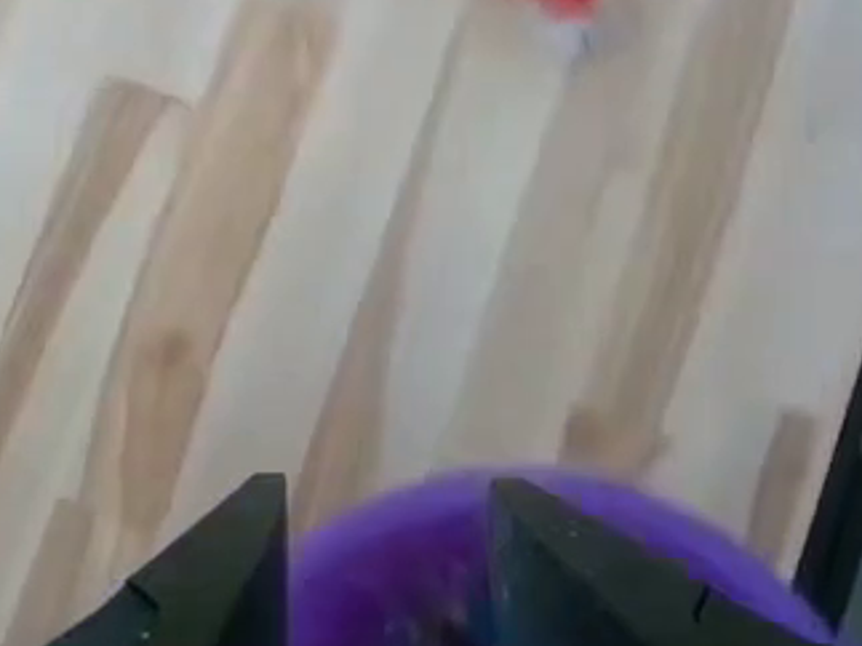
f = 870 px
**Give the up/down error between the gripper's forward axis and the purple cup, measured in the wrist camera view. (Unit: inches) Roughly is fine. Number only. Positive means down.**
2

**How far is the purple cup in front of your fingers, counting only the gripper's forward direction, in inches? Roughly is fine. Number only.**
3

